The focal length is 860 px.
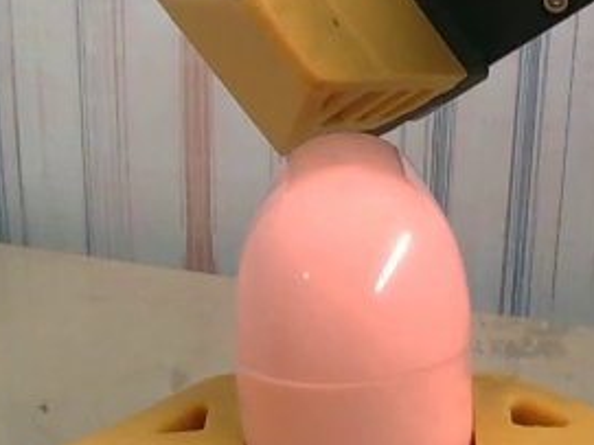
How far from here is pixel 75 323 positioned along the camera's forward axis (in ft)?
2.23

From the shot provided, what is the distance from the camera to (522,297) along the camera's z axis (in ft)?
2.47

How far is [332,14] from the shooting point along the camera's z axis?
0.12m

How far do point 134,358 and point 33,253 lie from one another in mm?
219

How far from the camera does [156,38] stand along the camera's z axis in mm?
779

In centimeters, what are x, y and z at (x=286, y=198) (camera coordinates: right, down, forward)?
(-0.1, -0.2, 7.9)

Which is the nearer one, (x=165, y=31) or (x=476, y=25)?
(x=476, y=25)

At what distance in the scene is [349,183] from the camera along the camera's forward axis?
0.08m

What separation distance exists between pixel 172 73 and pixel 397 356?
740 mm

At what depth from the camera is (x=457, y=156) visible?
2.395 ft

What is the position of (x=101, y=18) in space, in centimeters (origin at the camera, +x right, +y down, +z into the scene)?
(-18.0, -19.0, 78.8)

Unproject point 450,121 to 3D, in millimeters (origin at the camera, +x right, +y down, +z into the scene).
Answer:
(131, -86, 720)

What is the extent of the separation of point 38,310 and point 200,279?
0.13 m

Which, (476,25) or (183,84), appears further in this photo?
(183,84)

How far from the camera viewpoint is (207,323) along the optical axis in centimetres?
68.0

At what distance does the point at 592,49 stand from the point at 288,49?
24.43 inches

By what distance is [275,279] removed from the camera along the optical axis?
7.5 cm

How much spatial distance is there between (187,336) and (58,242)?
280mm

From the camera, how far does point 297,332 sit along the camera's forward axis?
2.87 inches

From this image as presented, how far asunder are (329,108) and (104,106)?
2.406ft
